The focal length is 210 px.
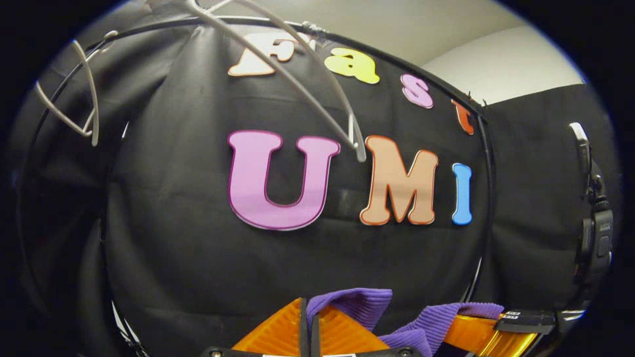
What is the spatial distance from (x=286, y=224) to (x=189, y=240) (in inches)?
10.04

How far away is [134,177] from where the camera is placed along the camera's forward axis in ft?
1.257

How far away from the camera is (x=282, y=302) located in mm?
457

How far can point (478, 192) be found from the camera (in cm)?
77.7

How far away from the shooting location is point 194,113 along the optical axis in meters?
0.507

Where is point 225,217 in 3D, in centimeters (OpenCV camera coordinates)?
(-22.8, 10.6, 47.2)

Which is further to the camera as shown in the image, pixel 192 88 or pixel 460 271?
pixel 460 271

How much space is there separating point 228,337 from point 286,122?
715mm

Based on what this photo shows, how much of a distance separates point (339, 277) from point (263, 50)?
3.017ft

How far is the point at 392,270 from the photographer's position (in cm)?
57.1

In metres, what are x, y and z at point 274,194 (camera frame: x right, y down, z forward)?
(-0.110, 0.047, 0.532)

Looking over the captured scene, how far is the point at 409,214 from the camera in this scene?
630 millimetres

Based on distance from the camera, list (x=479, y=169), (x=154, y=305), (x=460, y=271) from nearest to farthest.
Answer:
(x=154, y=305), (x=460, y=271), (x=479, y=169)

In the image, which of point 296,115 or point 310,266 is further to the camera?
point 296,115

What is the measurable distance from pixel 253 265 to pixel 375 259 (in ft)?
1.167

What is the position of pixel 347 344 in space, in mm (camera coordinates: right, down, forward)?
(16, 91, 70)

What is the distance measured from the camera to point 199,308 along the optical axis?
1.225 feet

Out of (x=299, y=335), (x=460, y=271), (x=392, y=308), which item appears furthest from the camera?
(x=460, y=271)

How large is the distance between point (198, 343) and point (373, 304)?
56.7 cm

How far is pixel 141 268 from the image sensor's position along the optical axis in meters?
0.341

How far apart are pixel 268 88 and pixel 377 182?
1.561 feet

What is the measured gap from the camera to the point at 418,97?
81.0 centimetres

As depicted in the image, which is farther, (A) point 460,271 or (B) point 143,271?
(A) point 460,271
